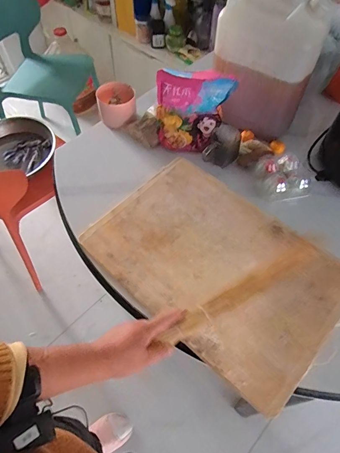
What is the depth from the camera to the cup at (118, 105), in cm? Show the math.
Opposite edges: (115, 81), (115, 129)
True span across the view: about 13.1 cm
Apparent span = 129 - 81 = 48 px
Focal length: about 330 px
Distance = focal length * true span / apparent span = 330 * 13.1 / 48 = 90.1 cm
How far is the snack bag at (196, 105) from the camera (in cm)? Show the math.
Opposite edges: (199, 71), (199, 152)
True span across the view: about 19.2 cm
Apparent span = 152 - 71 = 81 px
Distance = focal length * true span / apparent span = 330 * 19.2 / 81 = 78.2 cm
